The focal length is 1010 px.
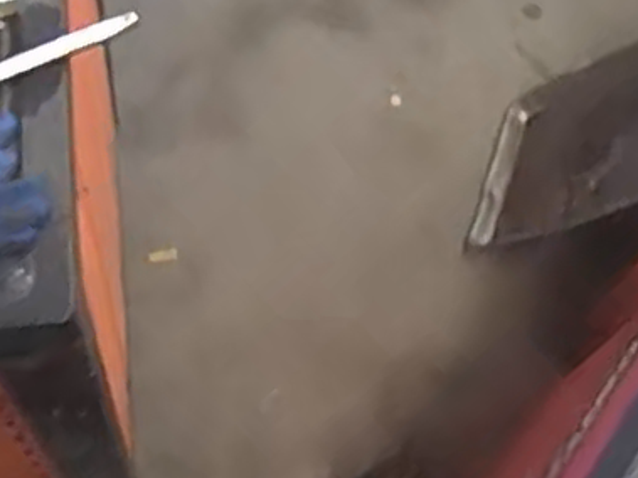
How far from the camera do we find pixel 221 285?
5.854 ft

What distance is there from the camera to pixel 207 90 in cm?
187.5

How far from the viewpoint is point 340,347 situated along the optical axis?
174.2 cm

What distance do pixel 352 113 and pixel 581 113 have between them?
1.317 ft

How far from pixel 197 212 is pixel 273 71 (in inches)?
11.89

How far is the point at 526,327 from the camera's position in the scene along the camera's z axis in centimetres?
165.6

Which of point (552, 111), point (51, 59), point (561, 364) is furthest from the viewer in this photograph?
point (552, 111)

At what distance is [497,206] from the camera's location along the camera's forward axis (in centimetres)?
182.5

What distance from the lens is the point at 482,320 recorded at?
5.592 feet

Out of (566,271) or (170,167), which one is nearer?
(566,271)

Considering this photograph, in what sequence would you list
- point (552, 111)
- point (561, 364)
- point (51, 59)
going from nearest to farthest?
1. point (51, 59)
2. point (561, 364)
3. point (552, 111)

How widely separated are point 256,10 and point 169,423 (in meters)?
0.78

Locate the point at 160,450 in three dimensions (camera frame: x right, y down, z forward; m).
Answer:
(-0.261, 0.350, 1.655)

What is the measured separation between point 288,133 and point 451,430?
2.033ft

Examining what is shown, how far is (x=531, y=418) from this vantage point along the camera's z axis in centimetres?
156.6

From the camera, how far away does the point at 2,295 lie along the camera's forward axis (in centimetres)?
63.4

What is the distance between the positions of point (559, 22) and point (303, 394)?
90.1 cm

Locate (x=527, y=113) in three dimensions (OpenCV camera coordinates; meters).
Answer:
(0.381, -0.231, 1.913)

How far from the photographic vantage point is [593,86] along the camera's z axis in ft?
5.84

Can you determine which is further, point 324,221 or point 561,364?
point 324,221

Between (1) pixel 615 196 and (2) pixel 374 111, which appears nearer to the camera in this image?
(1) pixel 615 196

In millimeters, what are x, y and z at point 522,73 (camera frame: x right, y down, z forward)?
(386, -317, 1987)

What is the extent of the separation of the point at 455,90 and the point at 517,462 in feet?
2.39
